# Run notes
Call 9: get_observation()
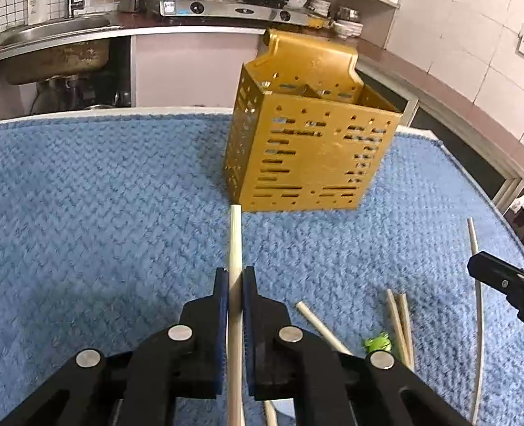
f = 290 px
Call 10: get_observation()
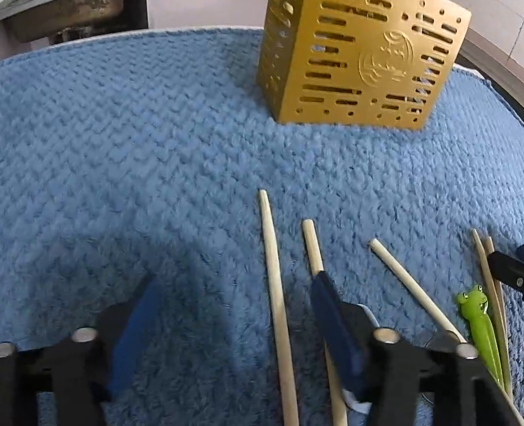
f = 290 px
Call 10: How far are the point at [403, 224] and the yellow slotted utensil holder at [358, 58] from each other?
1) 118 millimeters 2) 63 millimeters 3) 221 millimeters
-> 1
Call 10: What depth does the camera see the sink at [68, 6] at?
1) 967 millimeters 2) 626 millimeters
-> 2
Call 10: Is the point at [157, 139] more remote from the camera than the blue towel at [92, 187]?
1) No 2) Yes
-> 2
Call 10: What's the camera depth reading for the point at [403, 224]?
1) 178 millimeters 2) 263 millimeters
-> 1
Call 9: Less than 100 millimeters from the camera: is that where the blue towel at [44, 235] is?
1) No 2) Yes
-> 1
